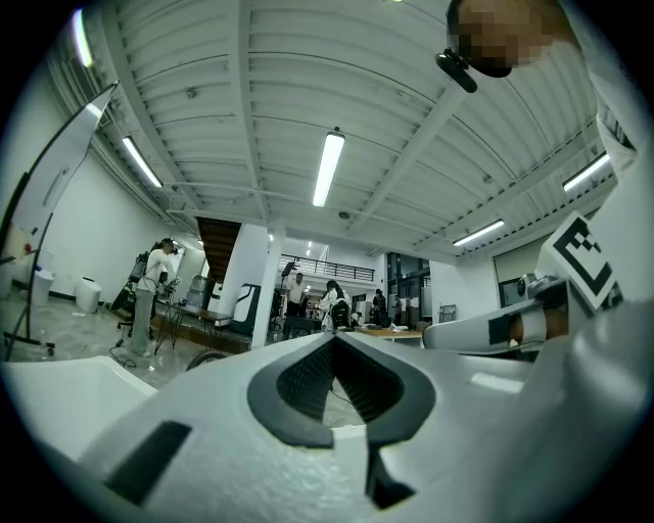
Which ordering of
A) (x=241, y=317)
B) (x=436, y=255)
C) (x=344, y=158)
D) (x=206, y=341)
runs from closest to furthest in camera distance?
(x=344, y=158), (x=206, y=341), (x=241, y=317), (x=436, y=255)

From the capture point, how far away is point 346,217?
7.946ft

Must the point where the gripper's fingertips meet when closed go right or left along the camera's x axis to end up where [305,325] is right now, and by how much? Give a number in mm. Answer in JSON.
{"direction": "left", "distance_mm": 441}

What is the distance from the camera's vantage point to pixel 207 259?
151.43 inches

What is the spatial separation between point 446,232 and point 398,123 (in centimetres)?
268.1

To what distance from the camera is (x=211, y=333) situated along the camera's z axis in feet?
7.241

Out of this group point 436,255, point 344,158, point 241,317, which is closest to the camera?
point 344,158

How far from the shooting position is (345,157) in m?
1.780

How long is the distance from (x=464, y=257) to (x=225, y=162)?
250.23 inches

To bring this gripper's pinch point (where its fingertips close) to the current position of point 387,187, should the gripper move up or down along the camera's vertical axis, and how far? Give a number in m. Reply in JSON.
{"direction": "up", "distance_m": 1.051}

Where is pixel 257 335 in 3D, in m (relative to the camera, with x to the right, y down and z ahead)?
(-1.276, 1.321, 2.332)

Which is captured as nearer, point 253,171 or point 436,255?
point 253,171

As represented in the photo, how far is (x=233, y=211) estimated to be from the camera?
9.661ft

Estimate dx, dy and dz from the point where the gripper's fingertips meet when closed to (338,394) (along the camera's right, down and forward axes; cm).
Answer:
(7.6, 159.2, 139.4)

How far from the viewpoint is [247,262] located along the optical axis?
11.236 ft

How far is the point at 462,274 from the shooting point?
4.001m

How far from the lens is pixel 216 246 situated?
3.648 m

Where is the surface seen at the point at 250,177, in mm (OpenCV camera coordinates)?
(-1180, -1190, 1956)

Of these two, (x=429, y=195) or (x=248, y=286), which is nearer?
(x=429, y=195)

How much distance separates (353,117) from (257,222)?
104.71 inches

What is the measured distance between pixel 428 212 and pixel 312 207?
87.66 inches

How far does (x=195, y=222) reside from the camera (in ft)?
10.731

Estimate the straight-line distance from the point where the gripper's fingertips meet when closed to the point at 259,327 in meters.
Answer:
2.847

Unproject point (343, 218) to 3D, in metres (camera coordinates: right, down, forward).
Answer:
(0.198, -0.661, 2.471)

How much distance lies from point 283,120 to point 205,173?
177.6 centimetres

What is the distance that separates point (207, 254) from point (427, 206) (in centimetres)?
549.6

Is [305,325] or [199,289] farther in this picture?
[199,289]
